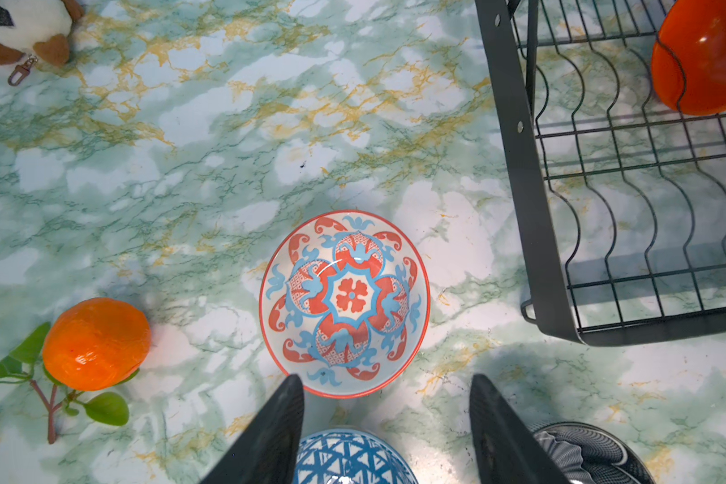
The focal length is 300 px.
Planning a pinch grasp on the floral bowl at column 344, row 298: how wide is it? -> roughly 12.4 cm
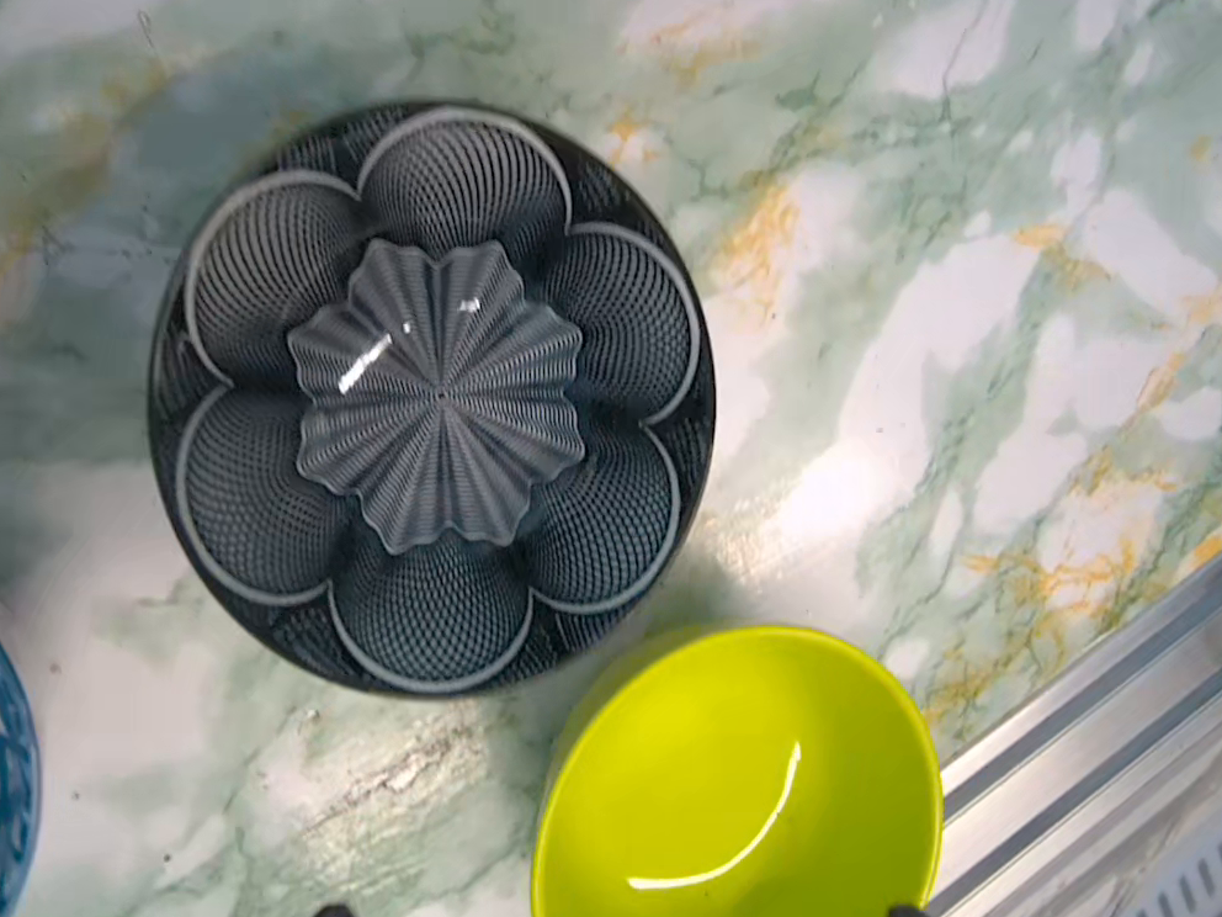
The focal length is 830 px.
Planning a pinch grasp on the black flower bowl at column 430, row 395: how wide is it? -> roughly 11.4 cm
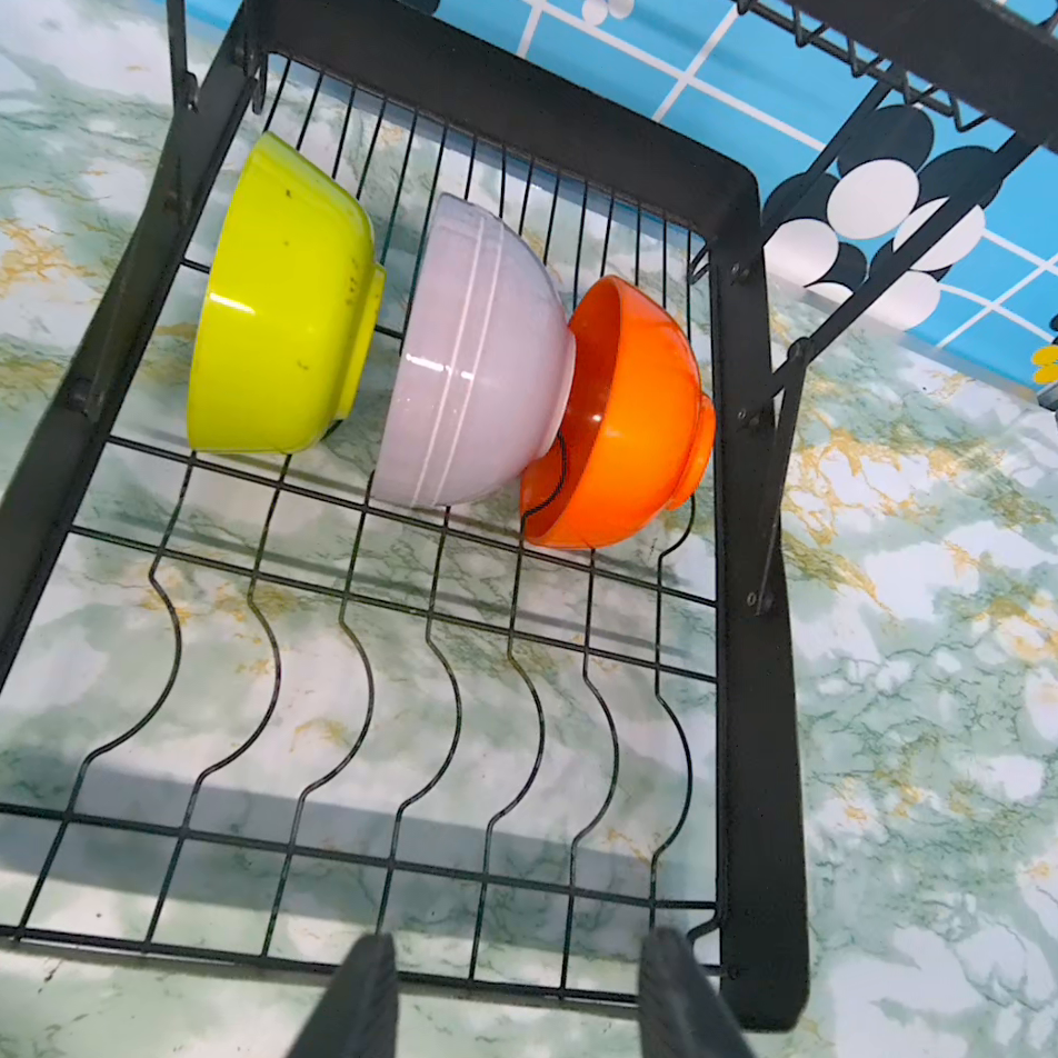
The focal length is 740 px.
Planning a pinch grasp on the bowl at column 296, row 277: how wide is it? -> roughly 6.0 cm
